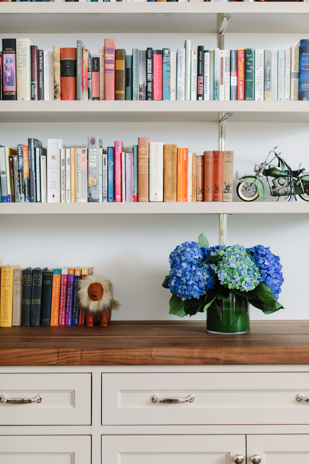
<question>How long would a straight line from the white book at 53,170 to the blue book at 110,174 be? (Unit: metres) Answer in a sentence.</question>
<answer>The distance is about 0.22 m.</answer>
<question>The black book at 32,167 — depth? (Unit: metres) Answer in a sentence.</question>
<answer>It's roughly 1.78 m from the lens.</answer>
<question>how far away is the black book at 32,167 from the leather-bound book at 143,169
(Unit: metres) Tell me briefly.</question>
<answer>Looks like 0.42 m.</answer>
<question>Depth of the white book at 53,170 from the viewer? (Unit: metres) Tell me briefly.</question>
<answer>Roughly 1.79 m.</answer>
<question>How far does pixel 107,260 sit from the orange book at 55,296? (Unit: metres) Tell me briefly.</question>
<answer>Straight line: 0.27 m.</answer>
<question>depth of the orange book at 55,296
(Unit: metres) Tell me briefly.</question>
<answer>Close to 1.84 m.</answer>
